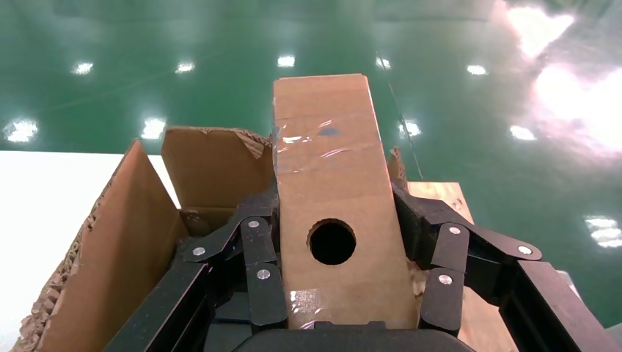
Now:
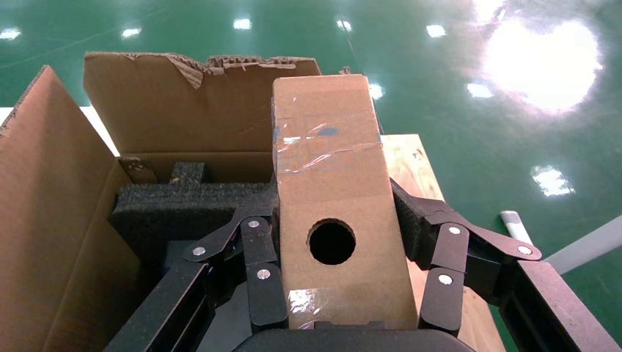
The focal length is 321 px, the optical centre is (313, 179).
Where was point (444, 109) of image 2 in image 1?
[486, 156]
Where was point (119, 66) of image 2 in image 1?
[193, 138]
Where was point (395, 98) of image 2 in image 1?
[436, 144]
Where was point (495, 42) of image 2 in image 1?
[541, 89]
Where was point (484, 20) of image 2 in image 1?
[528, 66]
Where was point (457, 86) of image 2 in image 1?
[500, 134]
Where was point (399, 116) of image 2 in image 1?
[438, 161]
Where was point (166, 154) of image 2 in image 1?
[222, 209]
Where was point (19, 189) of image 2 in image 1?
[106, 249]
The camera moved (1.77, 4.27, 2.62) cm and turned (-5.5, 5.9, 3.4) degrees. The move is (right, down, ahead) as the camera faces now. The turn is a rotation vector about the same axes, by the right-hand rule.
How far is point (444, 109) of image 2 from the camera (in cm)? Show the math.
In image 1: (486, 156)
Lens distortion: small
Without the rotation = (486, 156) rotated by (5.5, -5.9, -3.4) degrees = (445, 118)
Disparity in y = 118 - 109 = 9 px, too small to triangulate
Depth: about 171.3 cm
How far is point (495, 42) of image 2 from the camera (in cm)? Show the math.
In image 1: (541, 89)
Lens distortion: small
Without the rotation = (541, 89) rotated by (5.5, -5.9, -3.4) degrees = (495, 50)
Disparity in y = 50 - 42 = 8 px, too small to triangulate
Depth: about 211.6 cm
